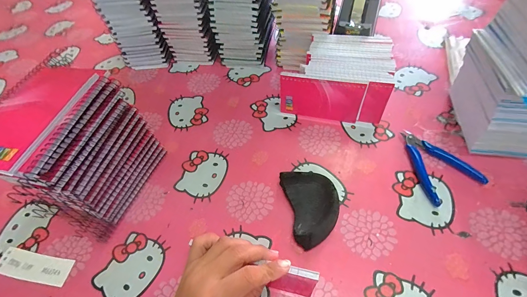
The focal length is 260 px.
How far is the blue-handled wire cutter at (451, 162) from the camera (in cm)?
37.4
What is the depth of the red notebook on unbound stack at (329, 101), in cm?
41.5
